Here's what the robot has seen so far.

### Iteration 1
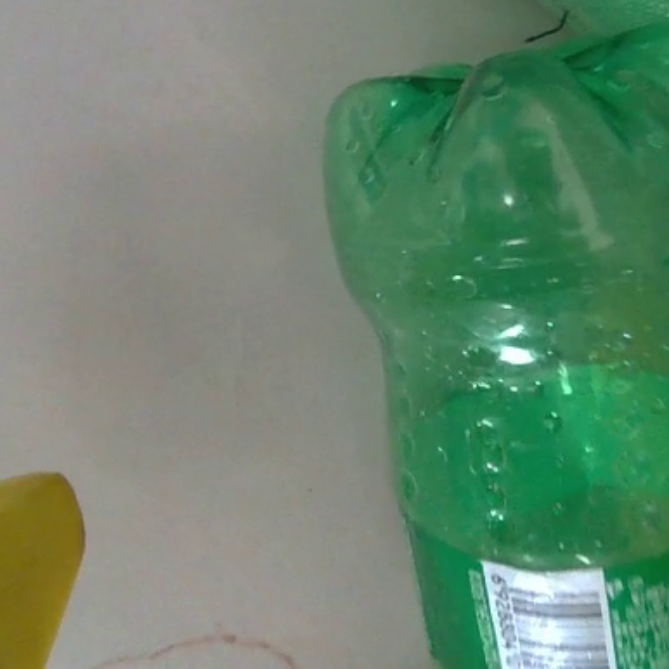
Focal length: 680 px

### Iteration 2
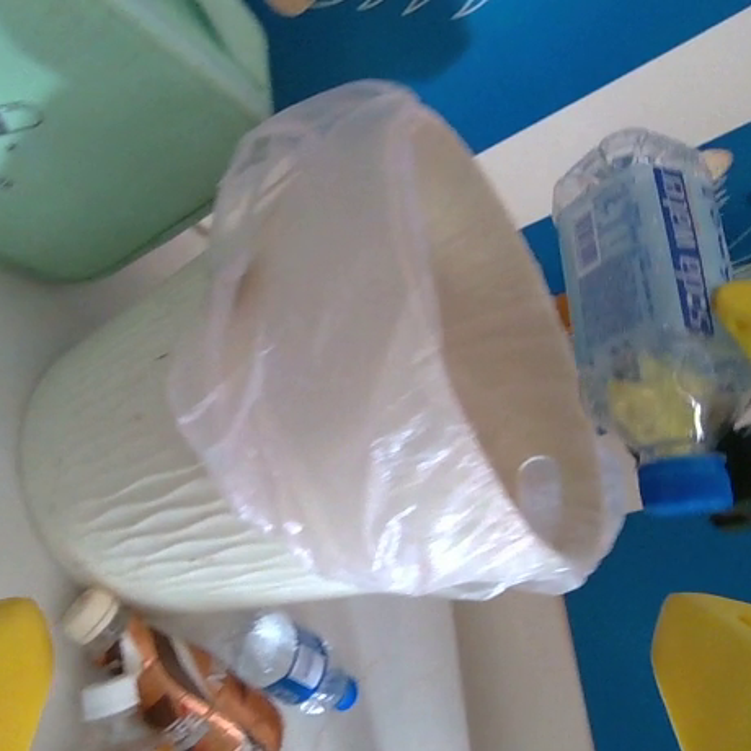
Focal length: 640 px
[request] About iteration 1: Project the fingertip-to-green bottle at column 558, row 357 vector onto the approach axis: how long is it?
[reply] 1.1 cm ahead.
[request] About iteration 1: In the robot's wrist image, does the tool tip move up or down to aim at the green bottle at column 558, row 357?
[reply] Up.
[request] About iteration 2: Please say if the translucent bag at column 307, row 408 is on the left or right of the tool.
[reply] Left.
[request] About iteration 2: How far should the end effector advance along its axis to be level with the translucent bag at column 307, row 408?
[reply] 15.5 cm more.
